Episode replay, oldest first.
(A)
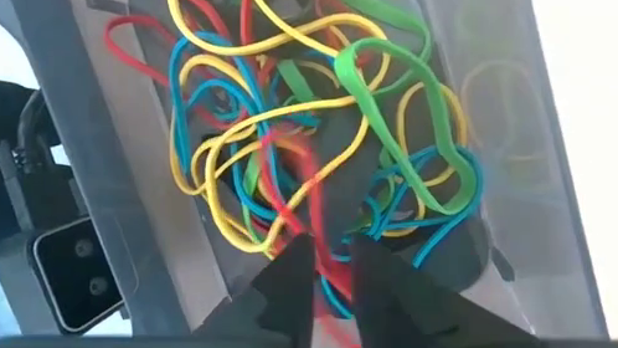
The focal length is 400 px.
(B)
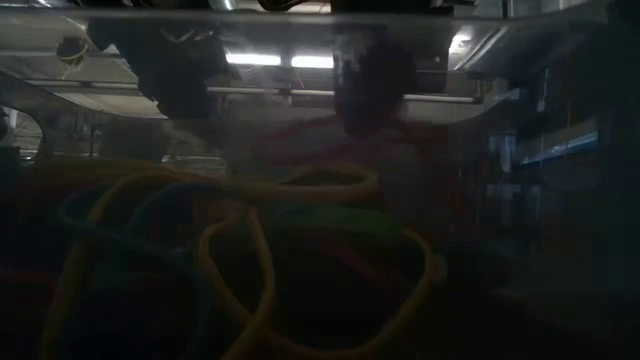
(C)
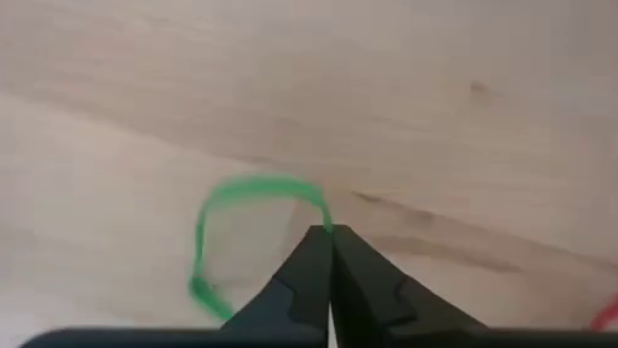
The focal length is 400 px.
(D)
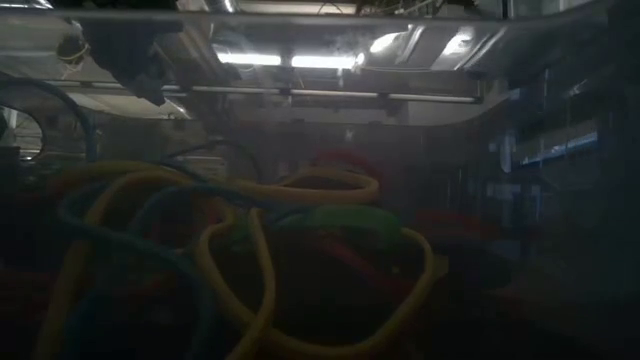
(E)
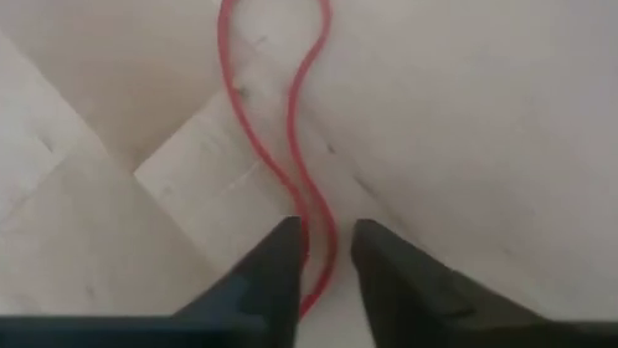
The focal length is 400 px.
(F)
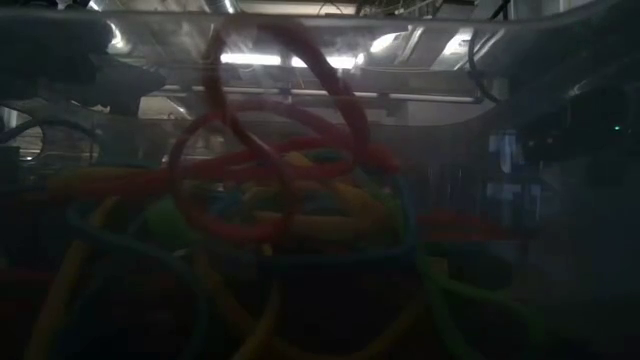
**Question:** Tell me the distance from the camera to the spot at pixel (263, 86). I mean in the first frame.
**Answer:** The spot at pixel (263, 86) is at a depth of 135 mm.

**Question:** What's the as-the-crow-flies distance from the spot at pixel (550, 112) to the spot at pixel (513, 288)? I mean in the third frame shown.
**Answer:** Taking depth into account, the spot at pixel (550, 112) and the spot at pixel (513, 288) are 64 mm apart.

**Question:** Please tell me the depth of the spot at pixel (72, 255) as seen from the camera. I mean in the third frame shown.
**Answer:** The spot at pixel (72, 255) lies at roughly 136 mm from the camera.

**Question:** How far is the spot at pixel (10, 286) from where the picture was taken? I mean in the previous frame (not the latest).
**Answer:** From where the picture was taken, the spot at pixel (10, 286) is about 92 mm away.

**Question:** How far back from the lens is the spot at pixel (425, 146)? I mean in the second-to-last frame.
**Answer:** Seen from the camera, the spot at pixel (425, 146) lies at a depth of 96 mm.

